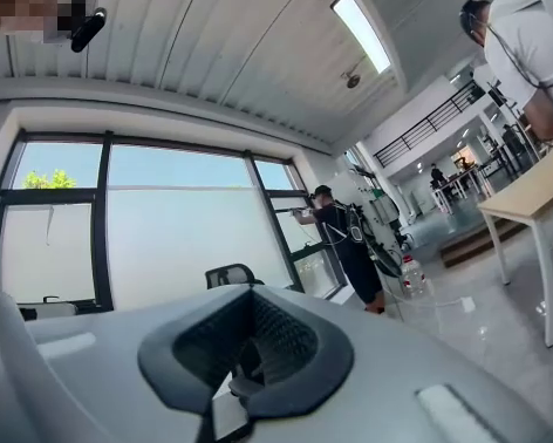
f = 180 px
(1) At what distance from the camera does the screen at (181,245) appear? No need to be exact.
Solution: approximately 1.3m
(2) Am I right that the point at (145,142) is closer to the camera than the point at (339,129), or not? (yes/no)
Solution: yes
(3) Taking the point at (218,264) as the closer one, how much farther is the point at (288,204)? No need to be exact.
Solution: approximately 0.9m
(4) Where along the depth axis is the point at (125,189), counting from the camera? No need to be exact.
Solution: approximately 1.1m
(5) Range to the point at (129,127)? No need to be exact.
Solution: approximately 1.1m
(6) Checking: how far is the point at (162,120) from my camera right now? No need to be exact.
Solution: approximately 1.3m
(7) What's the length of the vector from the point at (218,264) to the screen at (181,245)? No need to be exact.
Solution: approximately 0.4m
